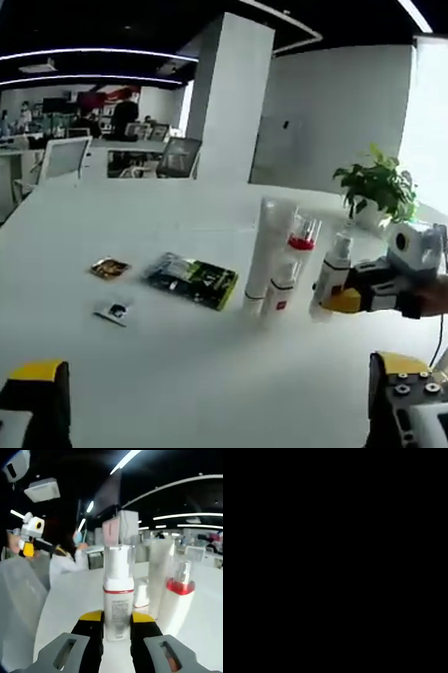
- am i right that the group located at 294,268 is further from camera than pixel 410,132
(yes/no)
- no
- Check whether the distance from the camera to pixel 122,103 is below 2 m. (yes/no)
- no
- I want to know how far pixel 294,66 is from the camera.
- 3.2 m
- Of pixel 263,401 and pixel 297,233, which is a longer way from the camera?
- pixel 297,233
